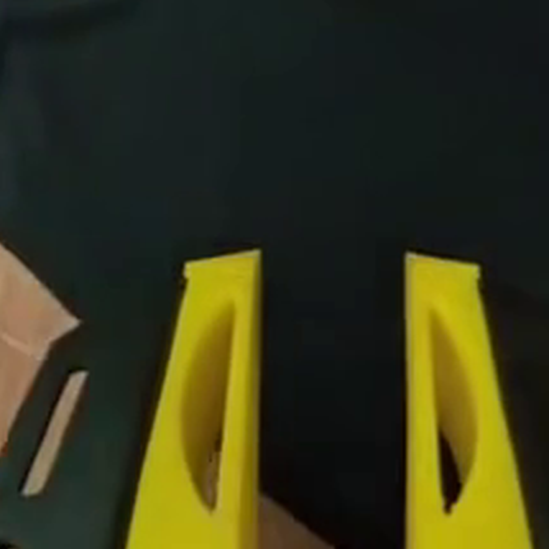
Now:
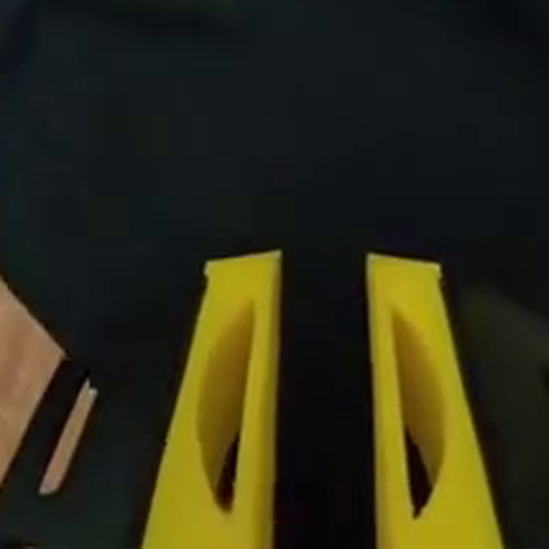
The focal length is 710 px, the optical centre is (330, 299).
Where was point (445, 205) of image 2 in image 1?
[251, 70]
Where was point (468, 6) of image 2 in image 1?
out of view
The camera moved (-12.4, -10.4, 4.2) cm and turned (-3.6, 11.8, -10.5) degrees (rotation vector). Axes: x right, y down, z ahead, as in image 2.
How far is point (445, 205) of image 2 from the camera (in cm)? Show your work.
In image 1: (251, 70)
Lens distortion: too large to triangulate
Depth: about 26.5 cm
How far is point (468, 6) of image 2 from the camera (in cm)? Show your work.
In image 1: out of view, so can't triangulate
Depth: about 26.9 cm
